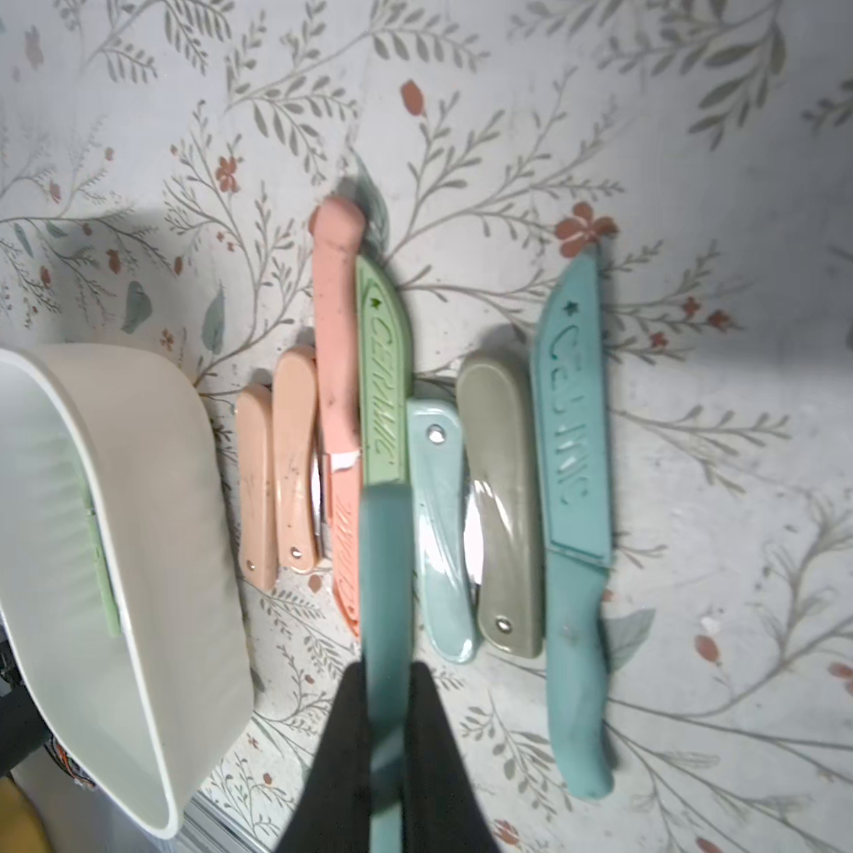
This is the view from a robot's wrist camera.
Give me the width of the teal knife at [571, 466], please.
The teal knife at [571, 466] is roughly 2.0 cm across.
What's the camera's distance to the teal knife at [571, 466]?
Measured from the camera, the teal knife at [571, 466] is 14.4 cm away.
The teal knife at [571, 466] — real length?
Based on the photo, the length of the teal knife at [571, 466] is estimated at 16.5 cm.
